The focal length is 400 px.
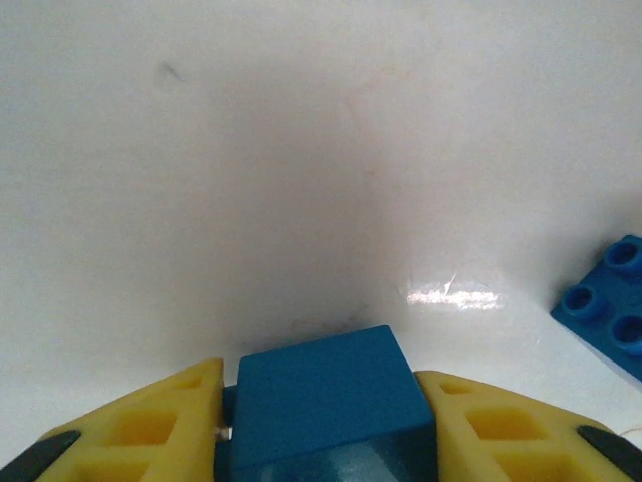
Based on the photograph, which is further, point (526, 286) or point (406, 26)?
point (526, 286)

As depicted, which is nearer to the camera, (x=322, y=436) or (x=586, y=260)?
(x=322, y=436)

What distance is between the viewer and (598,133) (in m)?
0.099

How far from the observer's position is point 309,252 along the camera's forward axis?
9.9 cm

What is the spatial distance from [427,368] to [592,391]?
0.058 m

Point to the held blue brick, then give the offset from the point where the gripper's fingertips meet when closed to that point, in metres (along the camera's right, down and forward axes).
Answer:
(331,407), offset (0.000, -0.003, -0.018)

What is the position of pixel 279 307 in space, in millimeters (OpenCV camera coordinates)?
(-11, 18, 103)

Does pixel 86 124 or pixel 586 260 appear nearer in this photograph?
pixel 86 124

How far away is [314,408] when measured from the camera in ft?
0.250

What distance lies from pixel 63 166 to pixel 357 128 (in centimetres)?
6.6

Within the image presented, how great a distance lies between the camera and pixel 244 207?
0.094 metres

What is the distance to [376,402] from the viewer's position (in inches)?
2.97

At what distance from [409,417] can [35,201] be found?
9.1cm

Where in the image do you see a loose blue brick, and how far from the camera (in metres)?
(607, 307), 0.100 metres

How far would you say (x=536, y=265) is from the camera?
0.356 feet

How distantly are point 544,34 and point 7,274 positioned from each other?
0.450 feet

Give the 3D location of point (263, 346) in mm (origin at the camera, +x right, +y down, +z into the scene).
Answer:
(-16, 29, 106)

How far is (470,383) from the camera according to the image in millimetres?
79

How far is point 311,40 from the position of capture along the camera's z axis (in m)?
0.085
